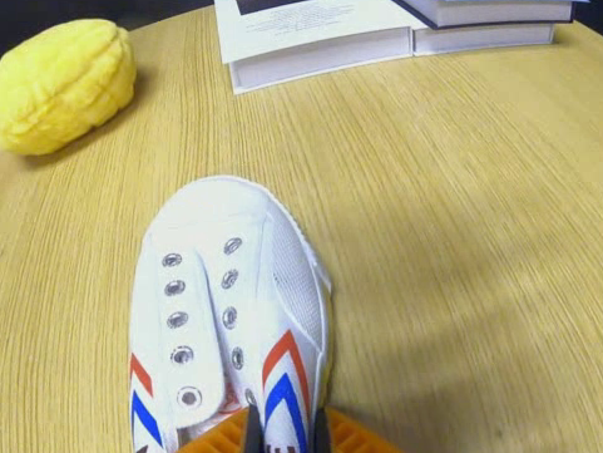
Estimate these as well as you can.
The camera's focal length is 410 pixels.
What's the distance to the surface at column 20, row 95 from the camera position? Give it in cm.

about 27.1 centimeters

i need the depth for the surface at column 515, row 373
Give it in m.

about 0.159 meters

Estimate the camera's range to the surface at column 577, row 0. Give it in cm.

about 25.5 centimeters

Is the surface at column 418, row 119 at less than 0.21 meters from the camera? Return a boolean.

false

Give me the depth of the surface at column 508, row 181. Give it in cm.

about 22.9 centimeters

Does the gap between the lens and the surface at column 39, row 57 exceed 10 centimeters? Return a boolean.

true

